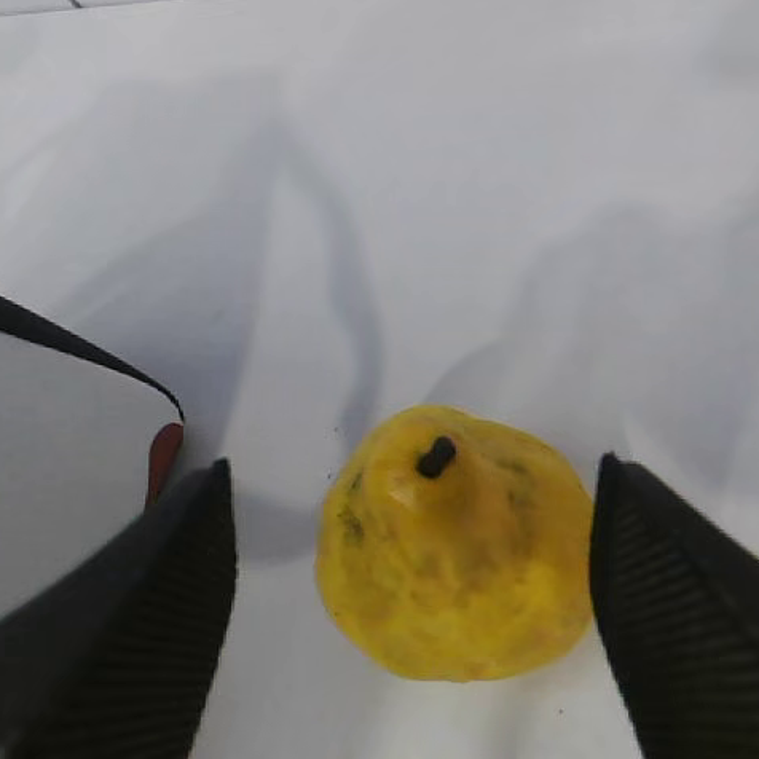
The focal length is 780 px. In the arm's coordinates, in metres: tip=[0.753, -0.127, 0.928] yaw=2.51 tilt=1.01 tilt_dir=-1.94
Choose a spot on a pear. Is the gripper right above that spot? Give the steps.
Pear: at (453, 544)
Where the gripper would land: (510, 592)
Gap right in the picture ≈ -0.006 m
Gap up in the picture ≈ 0.005 m
Picture right, in the arm's axes = (cos(yaw), sin(yaw)) = (cos(2.51), sin(2.51)) = (-0.807, 0.590)
Picture up, in the arm's axes = (-sin(yaw), cos(yaw)) = (-0.590, -0.807)
Move = gap right * picture right + gap up * picture up = -0.006 * (-0.807, 0.590) + 0.005 * (-0.590, -0.807) = (0.002, -0.008) m
New position = tip + move = (0.753, -0.127) + (0.002, -0.008) = (0.755, -0.135) m
Length of the move = sqrt(0.002^2 + (-0.008)^2) = 0.008 m
Lined up (within 0.02 m)? 0.008 < 0.02, so yes
